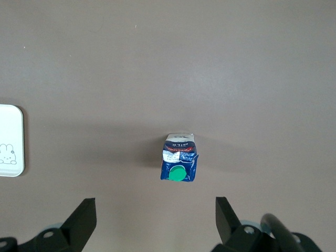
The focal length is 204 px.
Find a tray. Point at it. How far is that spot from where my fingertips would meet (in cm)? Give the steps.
Where the fingertips would meet: pixel (155, 200), depth ≈ 16.4 cm
Tray: pixel (9, 142), depth ≈ 61.1 cm
Forward = object depth - fingertip depth = 61.1 - 16.4 = 44.7 cm
Right of the fingertips ≈ -47.4 cm
Down from the fingertips ≈ -1.2 cm
Distance = √(forward² + right² + down²) = √(44.7² + (-47.4)² + (-1.2)²) = 65.2 cm
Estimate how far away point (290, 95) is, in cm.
57.0
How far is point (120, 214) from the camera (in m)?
0.64
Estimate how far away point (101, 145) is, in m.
0.61
